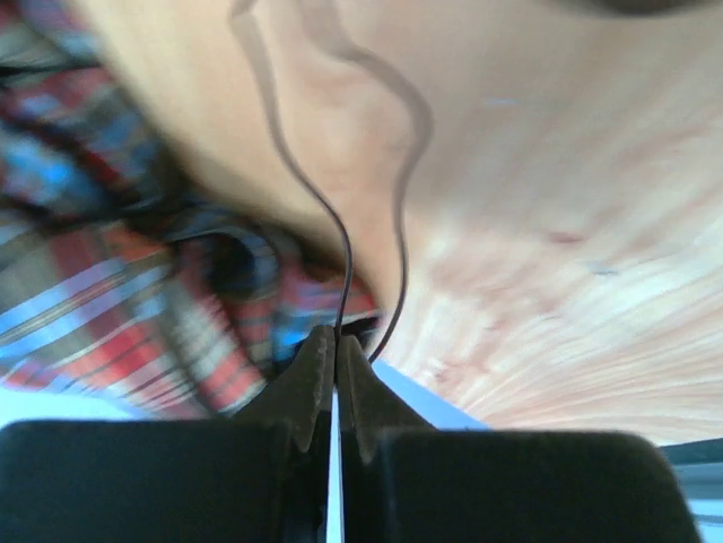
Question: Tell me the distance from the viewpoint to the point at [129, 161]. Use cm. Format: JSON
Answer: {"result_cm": 21.5}

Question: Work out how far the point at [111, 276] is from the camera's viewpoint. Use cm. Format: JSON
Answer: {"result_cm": 19.9}

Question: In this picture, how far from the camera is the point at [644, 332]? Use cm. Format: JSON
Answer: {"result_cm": 15.2}

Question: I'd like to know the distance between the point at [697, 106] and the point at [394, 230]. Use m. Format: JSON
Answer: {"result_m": 0.109}

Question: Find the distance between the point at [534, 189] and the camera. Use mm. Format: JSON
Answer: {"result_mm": 129}

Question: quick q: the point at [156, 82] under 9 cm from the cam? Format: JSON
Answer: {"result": false}

